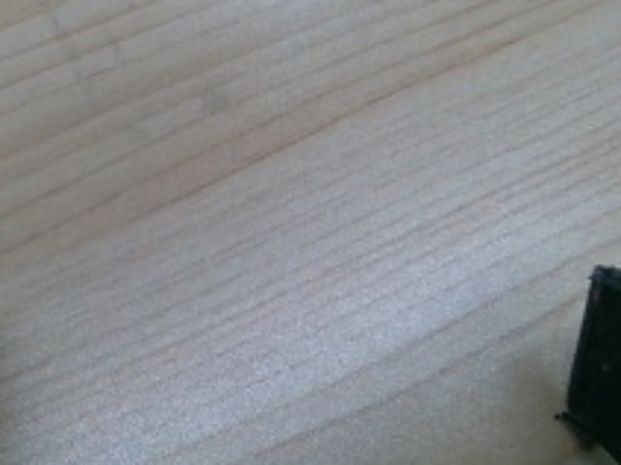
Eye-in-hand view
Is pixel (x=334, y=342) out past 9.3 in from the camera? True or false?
false

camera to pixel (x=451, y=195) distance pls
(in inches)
It's roughly 4.7 in from the lens.

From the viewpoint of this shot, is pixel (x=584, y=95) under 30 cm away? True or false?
true

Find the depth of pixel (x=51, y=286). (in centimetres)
Its depth is about 10.0 cm.

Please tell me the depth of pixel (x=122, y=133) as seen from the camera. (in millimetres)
Somewhere near 116 mm.

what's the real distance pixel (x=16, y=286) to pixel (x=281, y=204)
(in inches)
Approximately 1.9 in.

